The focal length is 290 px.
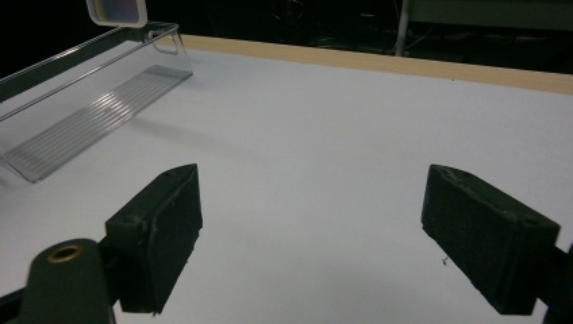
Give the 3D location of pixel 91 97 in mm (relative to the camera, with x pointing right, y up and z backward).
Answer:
(-280, 92, -419)

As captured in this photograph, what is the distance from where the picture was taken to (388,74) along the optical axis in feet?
1.252

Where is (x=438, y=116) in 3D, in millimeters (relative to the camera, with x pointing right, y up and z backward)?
(161, 47, -309)

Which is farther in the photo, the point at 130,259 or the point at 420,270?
the point at 420,270

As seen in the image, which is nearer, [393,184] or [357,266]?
[357,266]

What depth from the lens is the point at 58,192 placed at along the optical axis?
29.2 centimetres

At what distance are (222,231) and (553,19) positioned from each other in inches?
67.75

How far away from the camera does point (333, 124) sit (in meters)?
0.321

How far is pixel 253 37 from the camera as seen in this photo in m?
1.688

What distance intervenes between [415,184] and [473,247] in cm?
18.3

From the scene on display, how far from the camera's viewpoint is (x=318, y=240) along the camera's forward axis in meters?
0.222

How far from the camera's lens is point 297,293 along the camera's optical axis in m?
0.195

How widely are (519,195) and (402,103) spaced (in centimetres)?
14.9

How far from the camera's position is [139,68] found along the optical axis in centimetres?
45.5

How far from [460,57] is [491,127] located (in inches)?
66.58

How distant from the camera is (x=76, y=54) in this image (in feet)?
1.237

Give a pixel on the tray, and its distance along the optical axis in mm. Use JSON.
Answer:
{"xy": [95, 110], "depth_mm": 402}
